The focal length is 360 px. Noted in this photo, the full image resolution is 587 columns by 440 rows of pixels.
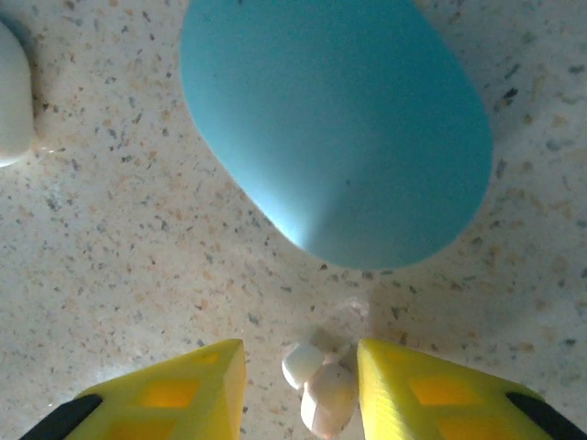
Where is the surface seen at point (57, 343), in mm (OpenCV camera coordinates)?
(-106, 53, 158)

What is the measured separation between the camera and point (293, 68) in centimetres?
7.7

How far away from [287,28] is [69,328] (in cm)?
14.8

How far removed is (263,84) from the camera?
81 millimetres

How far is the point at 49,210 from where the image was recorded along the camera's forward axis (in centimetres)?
12.7

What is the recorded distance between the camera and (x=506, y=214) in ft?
0.251

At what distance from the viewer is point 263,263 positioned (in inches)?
4.06

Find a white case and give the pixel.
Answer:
[12,96]

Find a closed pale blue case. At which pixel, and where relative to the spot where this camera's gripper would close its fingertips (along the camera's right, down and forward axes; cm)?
(339, 127), offset (0.8, -5.5, -1.6)

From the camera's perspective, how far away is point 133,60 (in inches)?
3.69

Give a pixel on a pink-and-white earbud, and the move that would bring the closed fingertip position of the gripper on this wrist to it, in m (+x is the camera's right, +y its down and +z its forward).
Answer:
(328, 394), offset (0.008, 0.013, 0.006)

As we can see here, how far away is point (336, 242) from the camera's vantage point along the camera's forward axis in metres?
0.088

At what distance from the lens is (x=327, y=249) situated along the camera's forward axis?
90mm

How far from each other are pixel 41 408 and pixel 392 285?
202 mm

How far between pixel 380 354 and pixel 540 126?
5.6 cm

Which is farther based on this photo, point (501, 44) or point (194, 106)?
point (194, 106)

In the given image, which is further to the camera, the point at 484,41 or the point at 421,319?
the point at 421,319

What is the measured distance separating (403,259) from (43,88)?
115 mm

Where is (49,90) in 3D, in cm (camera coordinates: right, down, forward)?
(-7.4, -4.0, 10.7)

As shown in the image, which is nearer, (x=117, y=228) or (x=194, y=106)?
(x=194, y=106)
